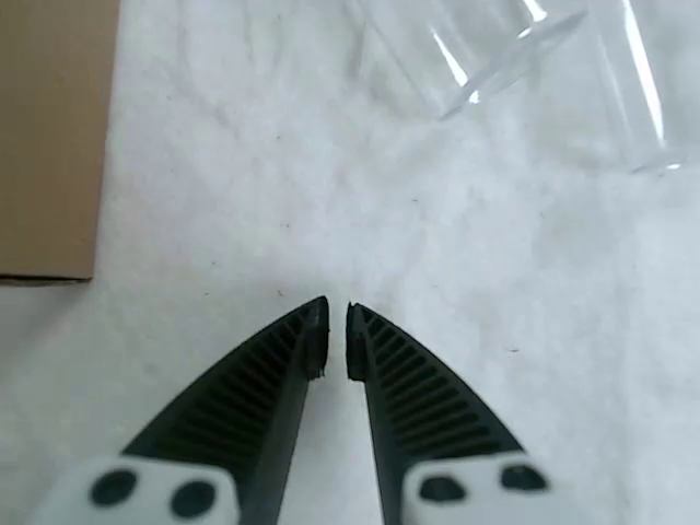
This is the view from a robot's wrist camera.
front-most of pixel (78, 218), pixel (451, 19): pixel (78, 218)
camera proximity pixel (45, 267) vs pixel (511, 206): pixel (45, 267)
camera range to pixel (378, 207): 18.0 centimetres
pixel (26, 469) distance from lens: 16.3 centimetres
distance pixel (511, 206) to pixel (78, 218): 15.0 centimetres
pixel (232, 95) depth (from camera): 18.1 centimetres
